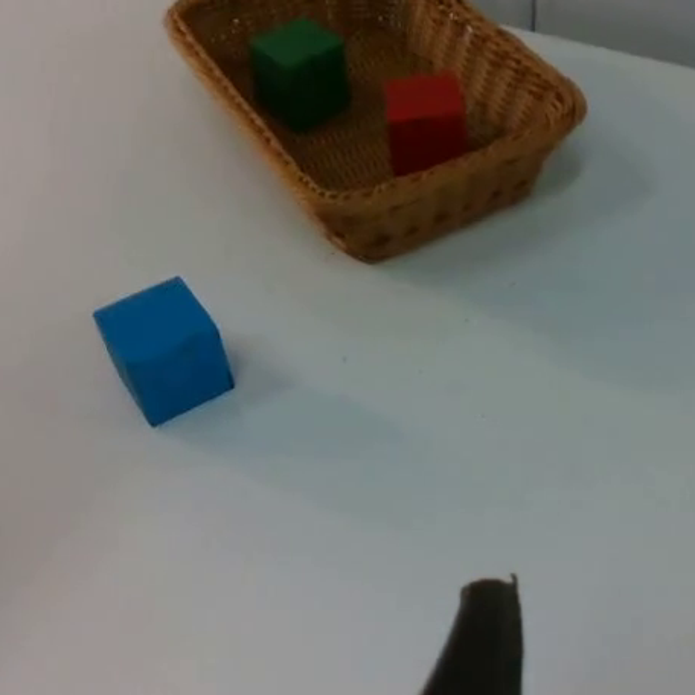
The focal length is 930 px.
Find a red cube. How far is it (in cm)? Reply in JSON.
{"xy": [424, 105], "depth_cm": 58.3}
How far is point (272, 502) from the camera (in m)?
0.467
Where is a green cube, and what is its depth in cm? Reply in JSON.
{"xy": [296, 60], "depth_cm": 62.5}
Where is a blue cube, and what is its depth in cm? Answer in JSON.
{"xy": [163, 343], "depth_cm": 47.6}
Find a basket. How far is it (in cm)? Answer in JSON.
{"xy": [377, 214], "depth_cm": 53.2}
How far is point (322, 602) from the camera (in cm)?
43.0
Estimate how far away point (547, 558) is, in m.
0.442
